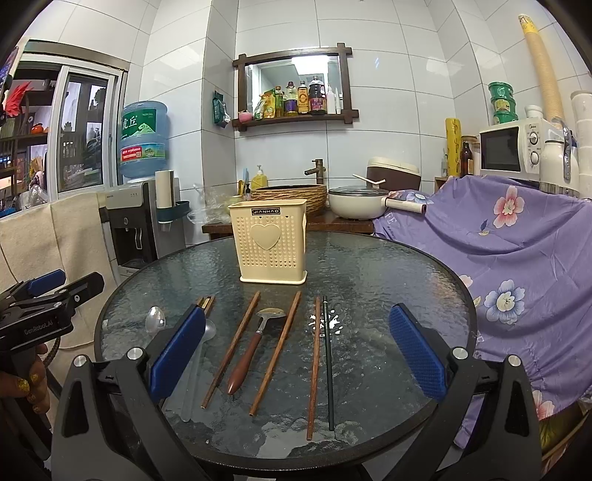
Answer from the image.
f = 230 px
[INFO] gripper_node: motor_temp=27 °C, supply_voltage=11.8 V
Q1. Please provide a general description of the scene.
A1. The photo shows a round, dark glass-topped table in a white-tiled room, with chopsticks, utensils and a cream perforated container on it. Behind the table are a sink area with a mirror, a water dispenser and a white microwave, while a purple floral cloth hangs on the right. Black gripper jaws with blue pads appear in the foreground.

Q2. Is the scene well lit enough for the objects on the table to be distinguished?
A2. Yes, the scene is brightly lit and the objects on the table can be clearly distinguished.

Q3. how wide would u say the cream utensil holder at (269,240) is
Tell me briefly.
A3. About 134 mm across.

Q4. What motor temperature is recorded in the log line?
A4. The recorded motor temperature is 27 °C.

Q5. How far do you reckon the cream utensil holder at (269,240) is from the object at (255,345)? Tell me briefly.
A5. It comes to 207 mm.

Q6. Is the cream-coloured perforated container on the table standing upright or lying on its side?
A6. The cream-coloured perforated container is standing upright.

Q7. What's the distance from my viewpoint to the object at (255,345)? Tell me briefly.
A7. Roughly 254 mm.

